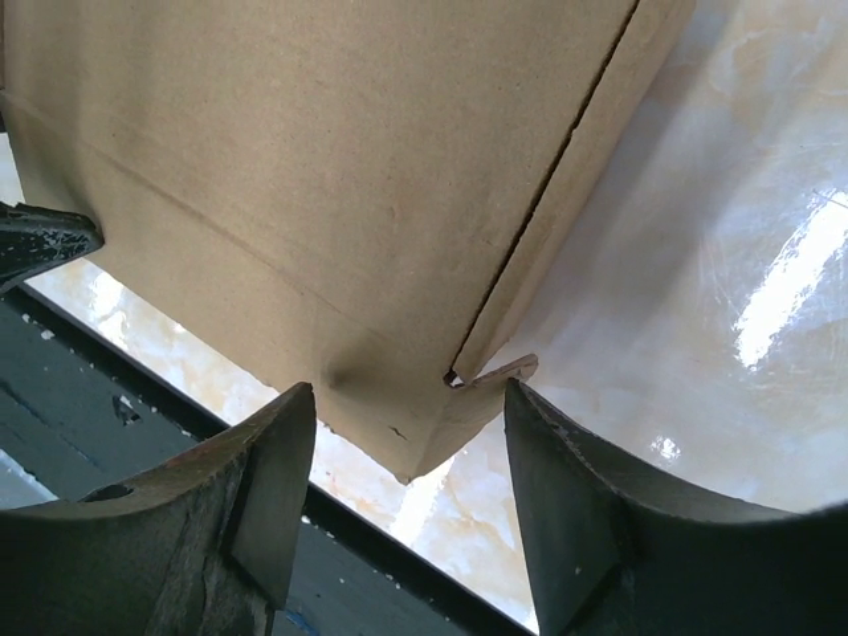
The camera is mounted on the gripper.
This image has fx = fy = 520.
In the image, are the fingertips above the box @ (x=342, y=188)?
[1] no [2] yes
1
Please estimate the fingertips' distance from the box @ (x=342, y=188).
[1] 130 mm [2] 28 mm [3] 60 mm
3
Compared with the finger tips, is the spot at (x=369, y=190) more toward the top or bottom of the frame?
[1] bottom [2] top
2
